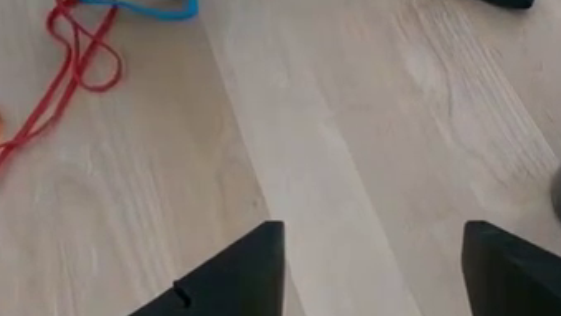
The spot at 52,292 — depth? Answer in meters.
0.244 meters
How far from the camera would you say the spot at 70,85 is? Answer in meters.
0.291 meters
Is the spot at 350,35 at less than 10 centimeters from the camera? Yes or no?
No
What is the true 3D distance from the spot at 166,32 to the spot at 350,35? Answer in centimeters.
10.2 centimeters
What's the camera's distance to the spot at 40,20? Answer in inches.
12.3 inches
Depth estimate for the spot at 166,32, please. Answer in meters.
0.302 meters
